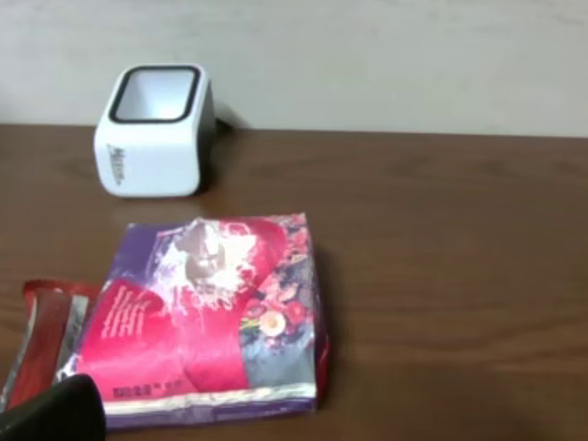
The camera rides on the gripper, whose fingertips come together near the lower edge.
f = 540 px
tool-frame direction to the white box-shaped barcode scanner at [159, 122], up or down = Down
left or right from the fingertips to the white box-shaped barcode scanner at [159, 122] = Left
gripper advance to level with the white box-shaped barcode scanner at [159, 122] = 37.9 centimeters
